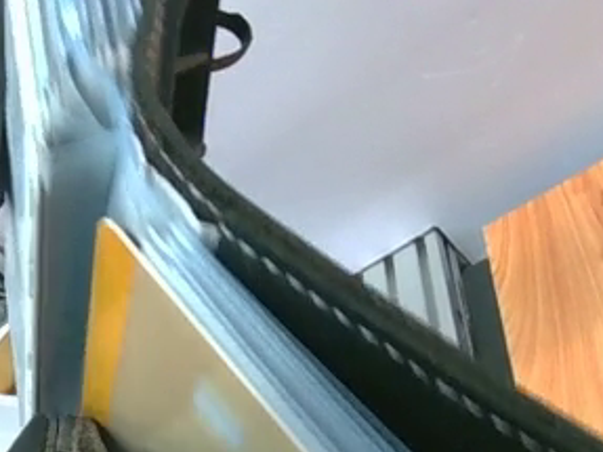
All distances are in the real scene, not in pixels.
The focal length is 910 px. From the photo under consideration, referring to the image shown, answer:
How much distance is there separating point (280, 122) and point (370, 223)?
11.8 cm

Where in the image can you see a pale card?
[240, 425]

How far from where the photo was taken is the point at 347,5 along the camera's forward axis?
26.00 inches

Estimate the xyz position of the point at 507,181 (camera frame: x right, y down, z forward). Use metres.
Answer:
(0.150, -0.031, 0.744)

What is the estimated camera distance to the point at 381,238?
77.5 cm

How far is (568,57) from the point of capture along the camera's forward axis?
2.252ft

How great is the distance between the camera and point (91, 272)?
11.5 cm

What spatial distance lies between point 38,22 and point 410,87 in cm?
58.7

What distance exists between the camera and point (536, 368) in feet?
1.950

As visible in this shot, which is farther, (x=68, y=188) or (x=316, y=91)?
(x=316, y=91)

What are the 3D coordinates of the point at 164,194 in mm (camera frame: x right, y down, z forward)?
(-16, -4, 104)

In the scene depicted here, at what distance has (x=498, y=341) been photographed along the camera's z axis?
0.651m

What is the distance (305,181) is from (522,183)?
16.1 cm

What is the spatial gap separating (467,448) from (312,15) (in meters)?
0.597

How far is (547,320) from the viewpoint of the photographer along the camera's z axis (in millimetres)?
620

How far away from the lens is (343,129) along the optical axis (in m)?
0.715

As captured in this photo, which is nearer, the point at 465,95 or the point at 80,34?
the point at 80,34

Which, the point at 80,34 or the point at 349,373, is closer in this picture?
the point at 349,373
